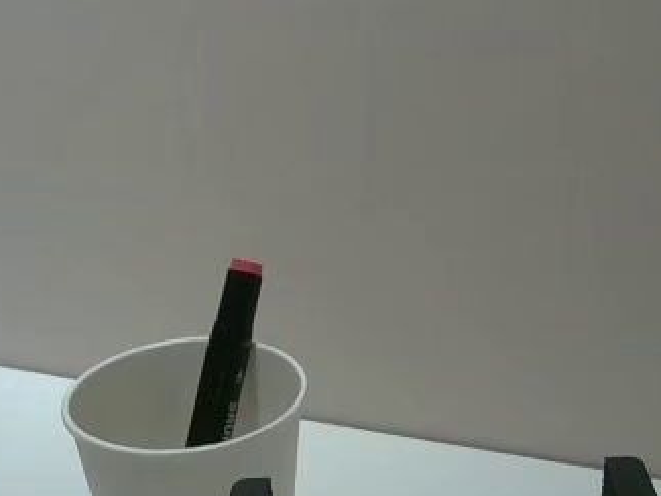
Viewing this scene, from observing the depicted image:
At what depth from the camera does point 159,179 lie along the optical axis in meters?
0.479

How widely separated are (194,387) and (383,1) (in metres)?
0.204

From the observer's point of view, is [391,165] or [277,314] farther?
[277,314]

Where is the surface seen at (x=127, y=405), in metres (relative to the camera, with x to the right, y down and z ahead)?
(-0.081, 0.064, 0.334)

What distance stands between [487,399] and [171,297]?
20.1cm

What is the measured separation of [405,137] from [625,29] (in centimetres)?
12.0

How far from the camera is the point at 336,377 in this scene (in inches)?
18.76

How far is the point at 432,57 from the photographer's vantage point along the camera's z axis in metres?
0.392

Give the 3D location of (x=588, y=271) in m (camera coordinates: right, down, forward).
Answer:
(0.132, 0.012, 0.397)

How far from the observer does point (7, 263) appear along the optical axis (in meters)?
0.545

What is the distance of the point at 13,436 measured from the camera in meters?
0.489

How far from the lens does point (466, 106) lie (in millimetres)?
394

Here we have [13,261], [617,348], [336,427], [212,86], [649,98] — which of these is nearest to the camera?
[649,98]

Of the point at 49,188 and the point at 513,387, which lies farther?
the point at 49,188

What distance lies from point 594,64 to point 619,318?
13.0cm

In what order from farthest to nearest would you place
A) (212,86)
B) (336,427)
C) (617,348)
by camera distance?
(336,427) → (212,86) → (617,348)

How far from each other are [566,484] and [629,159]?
175mm

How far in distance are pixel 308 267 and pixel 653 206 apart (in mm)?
192

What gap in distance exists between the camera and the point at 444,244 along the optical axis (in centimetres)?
42.3

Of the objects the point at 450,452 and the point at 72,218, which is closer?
the point at 450,452

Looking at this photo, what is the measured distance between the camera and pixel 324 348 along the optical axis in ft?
1.554

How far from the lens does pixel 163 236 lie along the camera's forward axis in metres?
0.491

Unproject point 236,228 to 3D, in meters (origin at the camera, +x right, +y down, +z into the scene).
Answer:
(-0.052, -0.011, 0.470)
